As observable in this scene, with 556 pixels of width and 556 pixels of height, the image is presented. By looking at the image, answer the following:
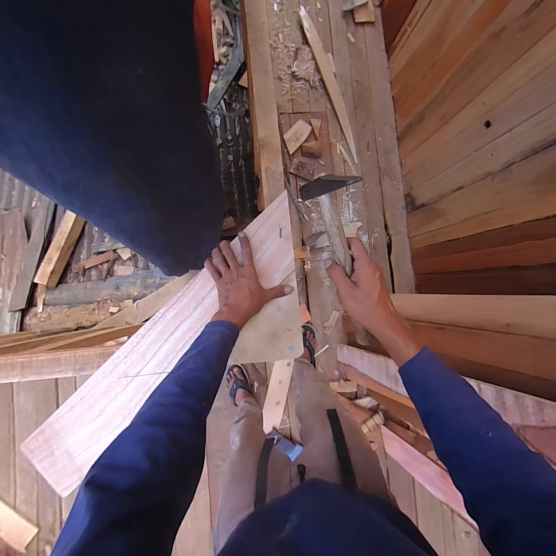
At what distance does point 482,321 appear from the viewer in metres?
0.676

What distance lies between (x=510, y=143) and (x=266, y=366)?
4.021ft

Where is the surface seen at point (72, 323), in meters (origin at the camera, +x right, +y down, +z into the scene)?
(-1.200, 0.266, 1.479)

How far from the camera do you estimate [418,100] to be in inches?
46.12

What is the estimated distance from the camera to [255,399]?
1184 mm

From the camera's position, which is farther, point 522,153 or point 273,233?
point 522,153

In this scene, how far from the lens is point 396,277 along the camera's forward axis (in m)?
1.291

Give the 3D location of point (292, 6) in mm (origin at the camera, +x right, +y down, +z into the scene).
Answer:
(79, -1452, 1356)

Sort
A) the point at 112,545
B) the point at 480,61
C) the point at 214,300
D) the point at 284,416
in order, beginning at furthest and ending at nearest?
the point at 284,416 > the point at 480,61 > the point at 214,300 > the point at 112,545

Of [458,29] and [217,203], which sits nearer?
[217,203]

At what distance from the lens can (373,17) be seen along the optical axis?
1.378m

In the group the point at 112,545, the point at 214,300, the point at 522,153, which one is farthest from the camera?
the point at 522,153

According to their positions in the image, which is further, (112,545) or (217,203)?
(217,203)

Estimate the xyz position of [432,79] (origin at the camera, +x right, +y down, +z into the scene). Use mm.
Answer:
(661, -848, 1085)

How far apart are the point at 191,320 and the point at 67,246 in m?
1.599

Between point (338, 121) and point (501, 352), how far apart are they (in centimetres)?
124.3

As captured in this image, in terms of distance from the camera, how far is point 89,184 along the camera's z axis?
1.219 ft

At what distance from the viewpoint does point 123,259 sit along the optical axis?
1.607 metres

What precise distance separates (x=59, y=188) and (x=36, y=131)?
0.099 metres

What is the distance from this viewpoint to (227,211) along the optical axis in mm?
1684

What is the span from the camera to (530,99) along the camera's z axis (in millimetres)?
729

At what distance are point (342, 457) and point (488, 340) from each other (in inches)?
17.49

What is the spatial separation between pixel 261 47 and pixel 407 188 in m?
1.023
